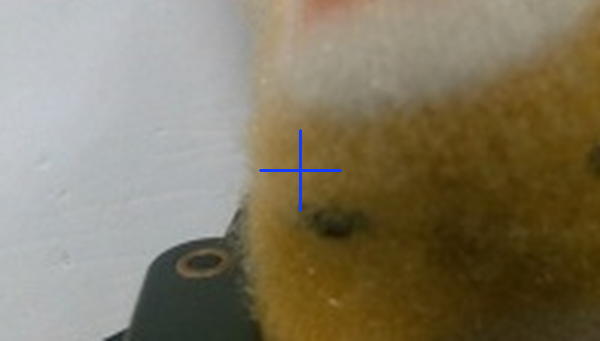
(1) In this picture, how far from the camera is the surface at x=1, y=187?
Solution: 4.9 inches
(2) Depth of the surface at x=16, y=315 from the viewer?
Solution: 4.7 inches
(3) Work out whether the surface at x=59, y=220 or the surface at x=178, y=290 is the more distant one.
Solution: The surface at x=59, y=220
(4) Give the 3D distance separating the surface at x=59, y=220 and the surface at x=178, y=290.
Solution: 2.0 inches
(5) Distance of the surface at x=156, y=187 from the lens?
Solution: 4.8 inches
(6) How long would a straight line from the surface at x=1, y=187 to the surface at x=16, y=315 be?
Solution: 0.9 inches
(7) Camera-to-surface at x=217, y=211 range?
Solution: 4.7 inches
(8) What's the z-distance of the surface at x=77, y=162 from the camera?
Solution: 4.9 inches
